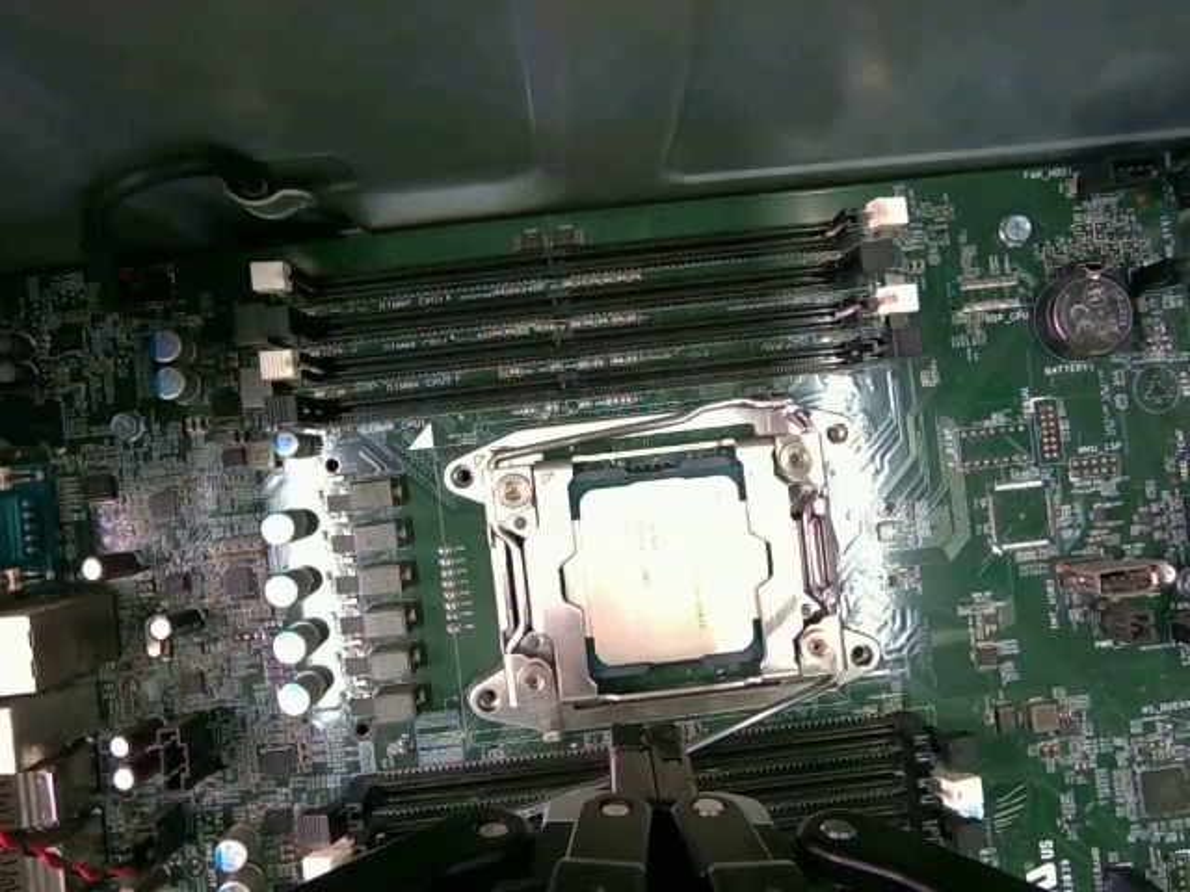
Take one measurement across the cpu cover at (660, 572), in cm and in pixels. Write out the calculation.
Actual span: about 8.4 cm
Edge pixels: (496, 594), (837, 549)
Span in the image = sqrt((837 - 496)^2 + (594 - 549)^2) = 344 px
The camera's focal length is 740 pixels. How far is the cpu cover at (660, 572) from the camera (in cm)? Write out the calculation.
Depth = focal length * actual span / span in the image = 740 * 8.4 / 344 = 18.1 cm
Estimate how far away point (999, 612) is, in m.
0.19
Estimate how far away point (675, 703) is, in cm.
18.1
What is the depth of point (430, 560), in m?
0.18
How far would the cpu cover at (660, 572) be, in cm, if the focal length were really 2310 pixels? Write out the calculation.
Depth = focal length * actual span / span in the image = 2310 * 8.4 / 344 = 56.4 cm
